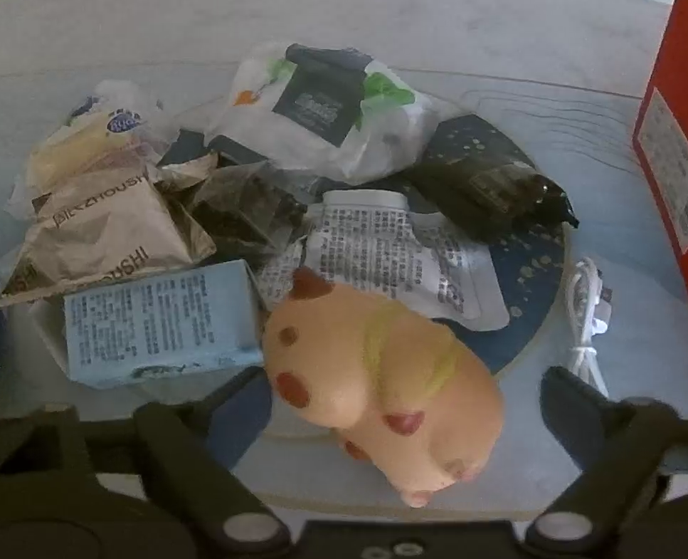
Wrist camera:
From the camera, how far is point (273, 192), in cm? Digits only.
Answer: 20.7
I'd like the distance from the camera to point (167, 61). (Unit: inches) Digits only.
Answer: 13.9
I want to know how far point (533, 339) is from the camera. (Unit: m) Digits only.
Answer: 0.194
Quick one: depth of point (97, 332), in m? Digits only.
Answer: 0.165
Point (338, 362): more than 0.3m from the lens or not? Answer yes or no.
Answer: no
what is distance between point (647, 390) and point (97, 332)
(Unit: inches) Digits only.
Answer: 7.9
